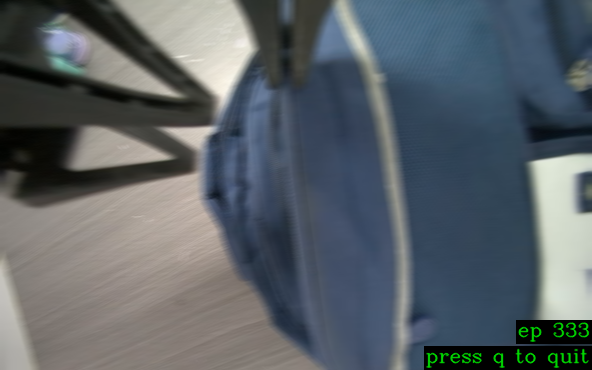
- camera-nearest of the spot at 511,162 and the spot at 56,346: the spot at 511,162
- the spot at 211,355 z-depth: 28.4 centimeters
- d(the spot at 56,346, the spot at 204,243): 32.6 centimeters
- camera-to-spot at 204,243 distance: 28.4 centimeters
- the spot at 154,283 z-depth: 30.1 centimeters
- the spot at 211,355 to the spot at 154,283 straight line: 12.5 centimeters
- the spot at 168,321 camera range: 29.7 centimeters
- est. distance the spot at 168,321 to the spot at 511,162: 40.2 centimeters
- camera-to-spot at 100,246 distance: 31.8 centimeters
